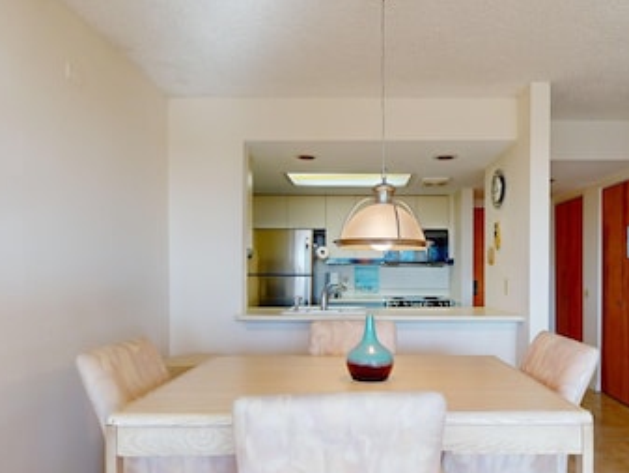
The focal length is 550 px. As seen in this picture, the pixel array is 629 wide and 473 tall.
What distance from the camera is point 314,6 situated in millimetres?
2458

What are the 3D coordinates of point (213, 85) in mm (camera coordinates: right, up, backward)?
(-610, 932, -3568)

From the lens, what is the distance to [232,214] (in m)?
3.81

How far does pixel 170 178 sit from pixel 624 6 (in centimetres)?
283

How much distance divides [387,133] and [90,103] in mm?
1802

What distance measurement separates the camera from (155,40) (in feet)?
9.55

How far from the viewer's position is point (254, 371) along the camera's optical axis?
2.27 metres

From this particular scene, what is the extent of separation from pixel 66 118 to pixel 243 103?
1.49 meters

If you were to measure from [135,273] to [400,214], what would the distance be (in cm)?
176

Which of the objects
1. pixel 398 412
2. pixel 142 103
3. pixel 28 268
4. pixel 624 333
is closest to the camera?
pixel 398 412

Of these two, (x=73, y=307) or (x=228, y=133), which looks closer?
(x=73, y=307)

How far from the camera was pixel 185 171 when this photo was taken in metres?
3.86

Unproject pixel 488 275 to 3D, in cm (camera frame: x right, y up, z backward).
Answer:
(145, -33, -444)

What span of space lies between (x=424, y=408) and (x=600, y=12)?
6.89 ft

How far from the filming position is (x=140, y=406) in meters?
1.65

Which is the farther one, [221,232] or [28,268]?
[221,232]

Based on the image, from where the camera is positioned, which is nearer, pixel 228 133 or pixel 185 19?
pixel 185 19

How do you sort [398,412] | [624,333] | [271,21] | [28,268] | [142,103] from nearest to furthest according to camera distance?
[398,412] < [28,268] < [271,21] < [142,103] < [624,333]

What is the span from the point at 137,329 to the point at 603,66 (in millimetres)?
3036

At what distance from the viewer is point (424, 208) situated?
6.10 metres

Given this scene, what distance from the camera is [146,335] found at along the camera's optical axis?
3.35 metres

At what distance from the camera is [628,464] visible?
311 centimetres

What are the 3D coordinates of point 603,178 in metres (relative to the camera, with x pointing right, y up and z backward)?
(2.64, 0.53, -4.82)
